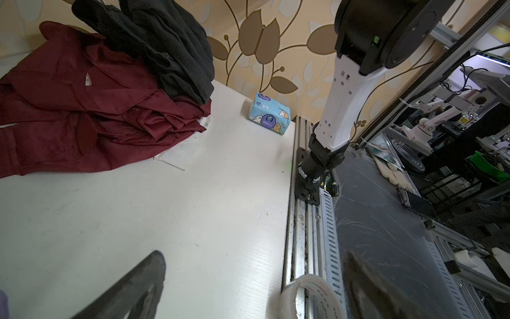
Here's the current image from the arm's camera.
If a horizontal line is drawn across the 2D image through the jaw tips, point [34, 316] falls below it.
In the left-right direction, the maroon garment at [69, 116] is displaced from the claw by 35 cm to the left.
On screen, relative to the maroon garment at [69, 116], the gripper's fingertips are lower.
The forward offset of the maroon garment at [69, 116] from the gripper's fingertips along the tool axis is 28 cm.
